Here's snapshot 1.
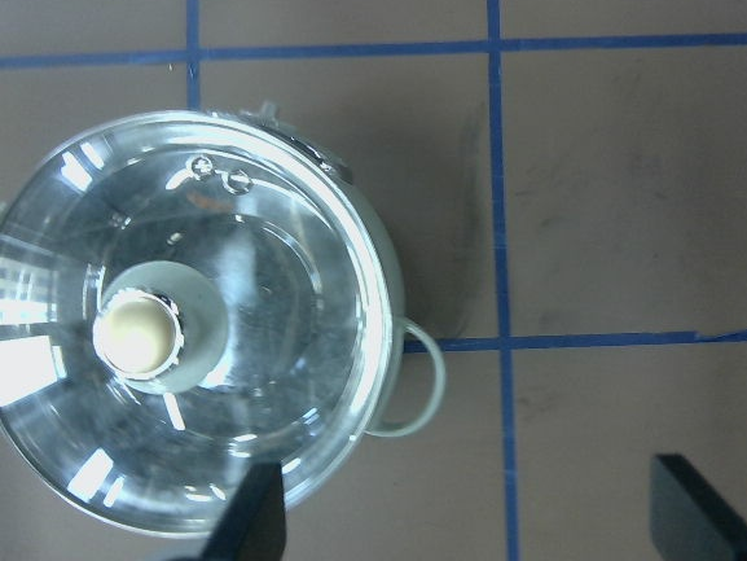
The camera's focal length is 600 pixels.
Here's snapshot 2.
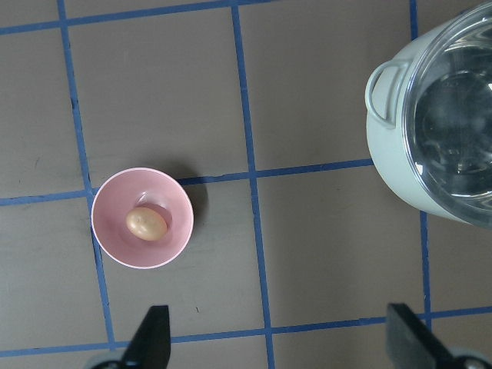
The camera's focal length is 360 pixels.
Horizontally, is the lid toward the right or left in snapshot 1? left
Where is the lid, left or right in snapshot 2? right
